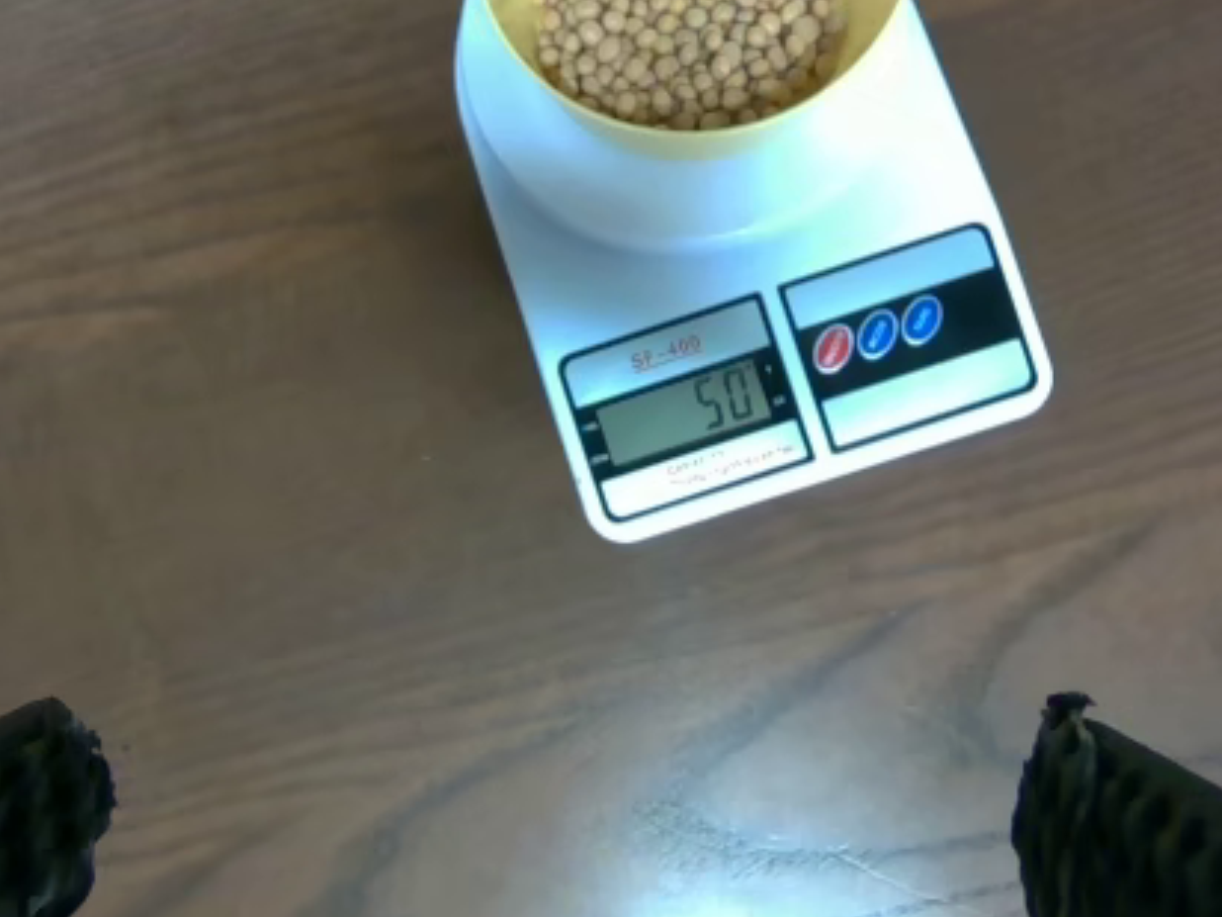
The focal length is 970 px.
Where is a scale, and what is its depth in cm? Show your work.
Pixel: (778, 304)
Edge pixels: (511, 275), (964, 131)
Span in pixels = sqrt((964 - 511)^2 + (275 - 131)^2) = 475 px
Actual span: about 15.0 cm
Distance = focal length * actual span / span in pixels = 970 * 15.0 / 475 = 30.6 cm
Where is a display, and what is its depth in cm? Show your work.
Pixel: (704, 405)
Edge pixels: (605, 439), (759, 387)
Span in pixels = sqrt((759 - 605)^2 + (439 - 387)^2) = 163 px
Actual span: about 5.1 cm
Distance = focal length * actual span / span in pixels = 970 * 5.1 / 163 = 30.3 cm
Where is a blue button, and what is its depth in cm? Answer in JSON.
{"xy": [923, 313], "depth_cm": 30.0}
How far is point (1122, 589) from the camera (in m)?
0.302
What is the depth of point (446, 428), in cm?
33.0
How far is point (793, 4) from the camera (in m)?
0.286
